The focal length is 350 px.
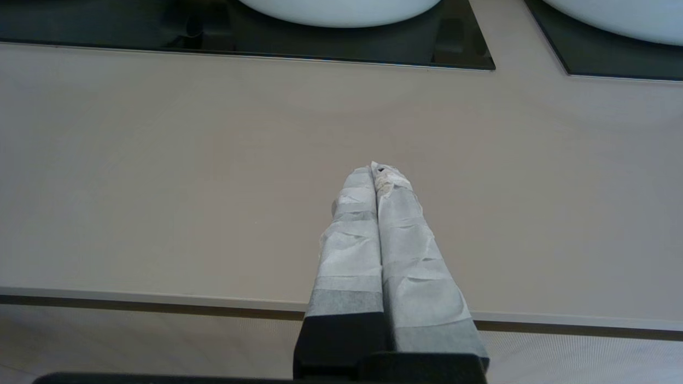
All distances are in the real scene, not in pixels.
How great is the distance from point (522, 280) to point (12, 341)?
326 mm

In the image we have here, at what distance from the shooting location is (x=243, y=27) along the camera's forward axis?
1.296 ft

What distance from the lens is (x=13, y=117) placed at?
305mm

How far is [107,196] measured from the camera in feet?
0.849

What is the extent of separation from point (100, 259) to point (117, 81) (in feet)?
0.637

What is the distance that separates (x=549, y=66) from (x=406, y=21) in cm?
16.5

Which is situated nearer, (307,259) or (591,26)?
(307,259)

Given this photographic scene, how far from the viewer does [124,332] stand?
0.218m

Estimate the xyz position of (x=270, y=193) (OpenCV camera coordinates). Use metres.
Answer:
(-0.053, 0.001, 0.264)

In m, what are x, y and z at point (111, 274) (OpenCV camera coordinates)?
(-0.145, 0.052, 0.223)

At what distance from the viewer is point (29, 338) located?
220 mm

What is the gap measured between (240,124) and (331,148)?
0.272 ft

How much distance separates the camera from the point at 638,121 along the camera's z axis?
324 millimetres

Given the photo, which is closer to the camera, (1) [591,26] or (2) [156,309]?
(2) [156,309]

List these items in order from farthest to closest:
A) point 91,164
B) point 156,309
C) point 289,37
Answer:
point 289,37
point 91,164
point 156,309

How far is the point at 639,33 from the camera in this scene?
15.27 inches

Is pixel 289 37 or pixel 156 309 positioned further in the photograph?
pixel 289 37

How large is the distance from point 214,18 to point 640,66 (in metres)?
0.474

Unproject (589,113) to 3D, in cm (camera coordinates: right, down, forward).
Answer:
(23.5, -7.5, 32.9)

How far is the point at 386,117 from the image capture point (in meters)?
0.317

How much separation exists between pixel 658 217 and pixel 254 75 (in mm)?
362

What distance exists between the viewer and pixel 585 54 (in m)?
0.383

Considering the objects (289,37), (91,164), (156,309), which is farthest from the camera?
(289,37)
